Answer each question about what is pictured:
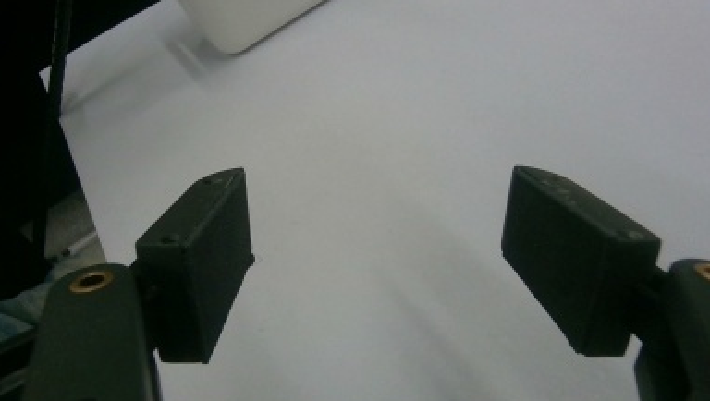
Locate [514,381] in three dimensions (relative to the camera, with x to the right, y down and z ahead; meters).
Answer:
(0.060, 0.068, 0.150)

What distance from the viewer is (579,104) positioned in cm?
22.4

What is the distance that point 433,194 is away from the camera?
8.37 inches

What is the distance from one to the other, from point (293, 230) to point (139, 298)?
0.517ft

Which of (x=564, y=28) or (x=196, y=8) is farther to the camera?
(x=196, y=8)

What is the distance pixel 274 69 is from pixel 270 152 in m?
0.100

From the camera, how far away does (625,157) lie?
0.196 metres

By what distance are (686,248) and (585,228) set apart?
125mm

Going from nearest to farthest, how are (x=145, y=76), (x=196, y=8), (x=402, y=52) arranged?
(x=402, y=52) → (x=196, y=8) → (x=145, y=76)

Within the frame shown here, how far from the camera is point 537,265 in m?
0.094

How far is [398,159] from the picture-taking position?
0.770ft

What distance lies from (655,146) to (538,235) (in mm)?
150

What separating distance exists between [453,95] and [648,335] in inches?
8.11

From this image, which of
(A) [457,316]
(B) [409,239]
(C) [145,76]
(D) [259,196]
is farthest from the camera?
(C) [145,76]

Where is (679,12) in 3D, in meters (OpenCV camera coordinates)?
(0.198, -0.115, 0.247)

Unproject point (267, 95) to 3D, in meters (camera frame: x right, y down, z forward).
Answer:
(-0.068, -0.082, 0.312)

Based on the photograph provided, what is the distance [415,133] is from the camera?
0.244m

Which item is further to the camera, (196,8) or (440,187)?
(196,8)

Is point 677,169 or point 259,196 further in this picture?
point 259,196

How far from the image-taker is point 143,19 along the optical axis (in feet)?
1.551

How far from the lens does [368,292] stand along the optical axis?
0.619ft

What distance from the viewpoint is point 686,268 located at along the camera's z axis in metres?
0.070
